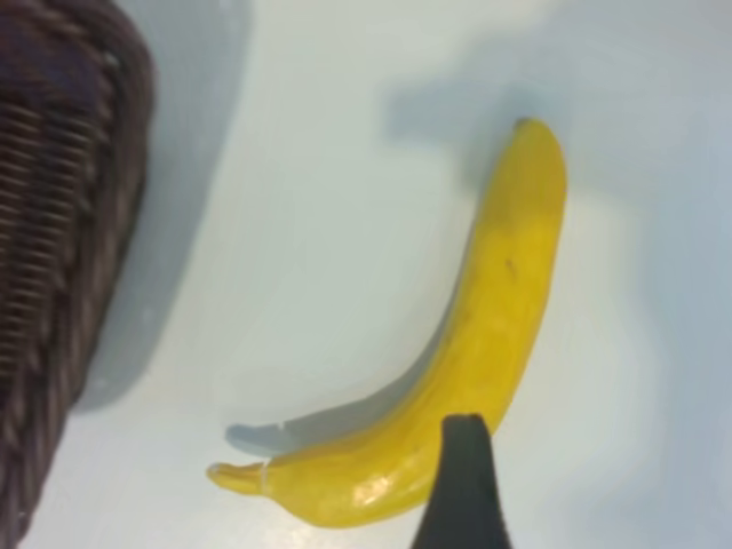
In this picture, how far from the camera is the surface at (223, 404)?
~281 millimeters
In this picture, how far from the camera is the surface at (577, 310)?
~282 millimeters
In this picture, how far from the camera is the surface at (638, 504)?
~277 millimeters
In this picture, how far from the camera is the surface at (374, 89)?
~291 millimeters
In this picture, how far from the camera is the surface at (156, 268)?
~286 millimeters
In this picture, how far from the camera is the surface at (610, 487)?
~277 millimeters
